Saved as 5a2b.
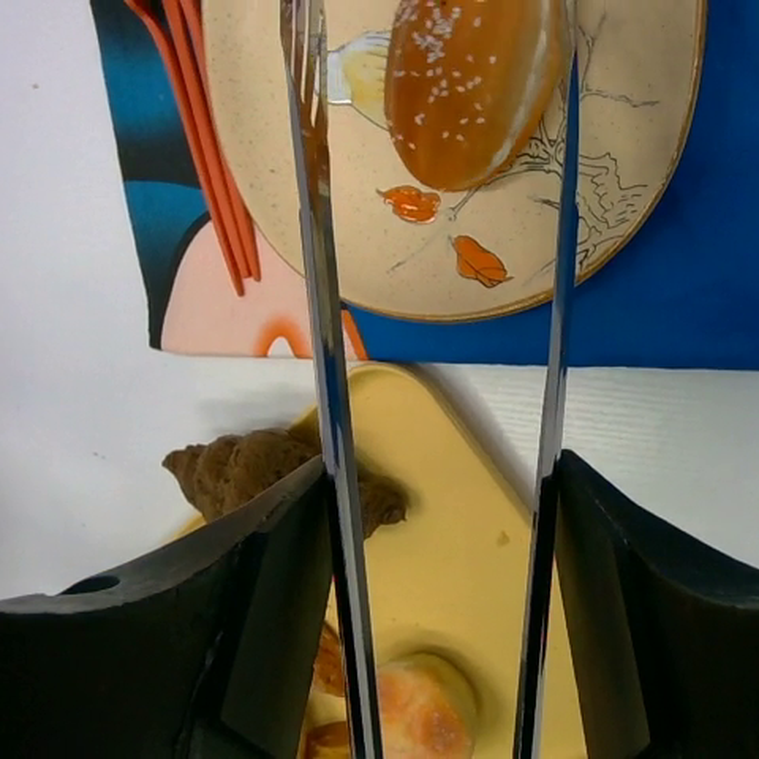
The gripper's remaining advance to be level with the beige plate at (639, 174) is 9.9 cm.
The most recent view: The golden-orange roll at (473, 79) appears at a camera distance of 18.6 cm.
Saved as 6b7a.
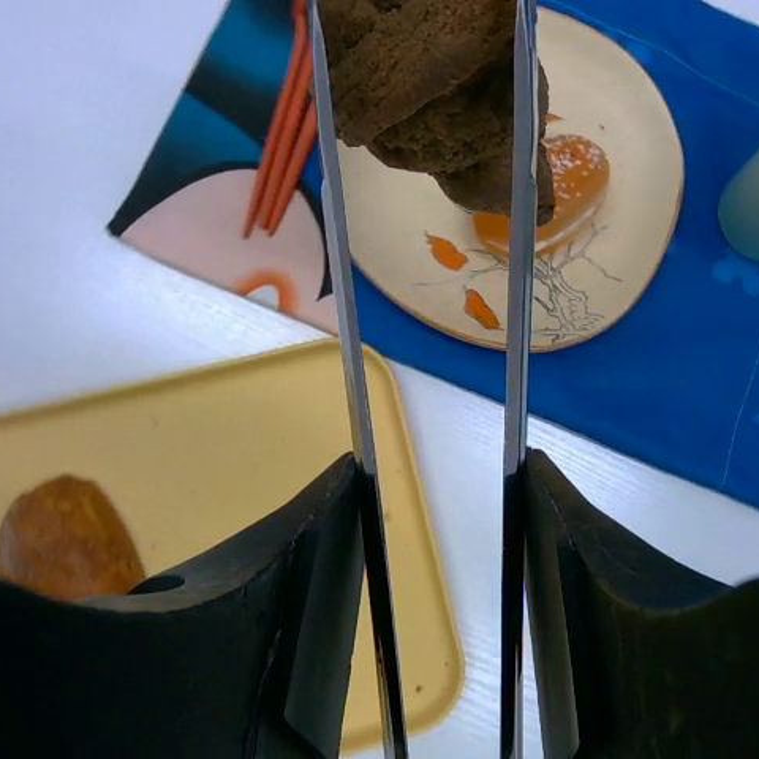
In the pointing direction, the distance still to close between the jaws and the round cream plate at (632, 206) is 23.3 cm.
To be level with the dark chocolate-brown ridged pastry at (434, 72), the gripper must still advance 8.0 cm.
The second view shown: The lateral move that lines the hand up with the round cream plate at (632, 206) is 10.2 cm to the right.
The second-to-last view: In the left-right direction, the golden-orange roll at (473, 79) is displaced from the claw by 0.7 cm to the right.
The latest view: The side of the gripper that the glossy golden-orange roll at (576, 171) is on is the right.
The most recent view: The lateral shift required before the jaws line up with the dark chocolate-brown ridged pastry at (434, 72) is 0.3 cm to the left.
